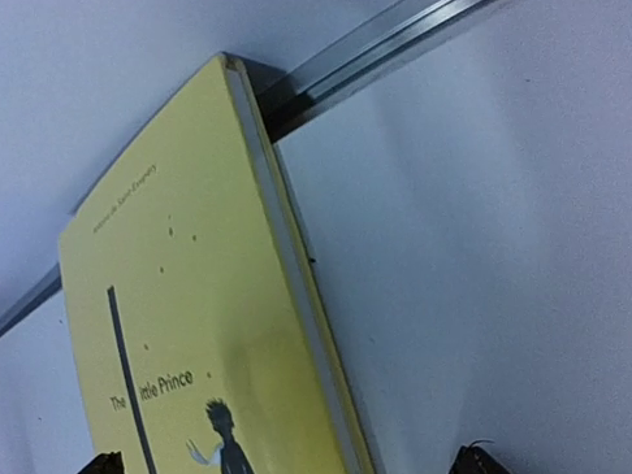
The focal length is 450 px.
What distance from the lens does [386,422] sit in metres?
0.112

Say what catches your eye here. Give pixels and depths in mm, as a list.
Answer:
- metal rail [431, 20]: 121 mm

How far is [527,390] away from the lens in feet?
0.299

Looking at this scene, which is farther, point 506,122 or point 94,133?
point 94,133

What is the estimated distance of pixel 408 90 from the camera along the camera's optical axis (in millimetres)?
117

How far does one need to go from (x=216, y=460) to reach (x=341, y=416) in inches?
1.96

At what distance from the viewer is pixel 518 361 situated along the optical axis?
0.093 metres

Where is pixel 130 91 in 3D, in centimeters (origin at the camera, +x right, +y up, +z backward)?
(-6.5, 5.2, -14.3)

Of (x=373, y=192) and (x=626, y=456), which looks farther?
(x=373, y=192)

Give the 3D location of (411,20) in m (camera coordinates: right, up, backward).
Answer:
(0.030, 0.067, -0.125)

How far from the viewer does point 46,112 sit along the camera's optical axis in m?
0.136

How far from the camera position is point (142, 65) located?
0.437 ft

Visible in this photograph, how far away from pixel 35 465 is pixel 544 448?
37.5cm

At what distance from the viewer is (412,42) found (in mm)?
125

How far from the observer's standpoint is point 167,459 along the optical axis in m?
0.144

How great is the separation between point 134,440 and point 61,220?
13.1 cm

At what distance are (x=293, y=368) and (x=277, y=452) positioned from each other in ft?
0.085
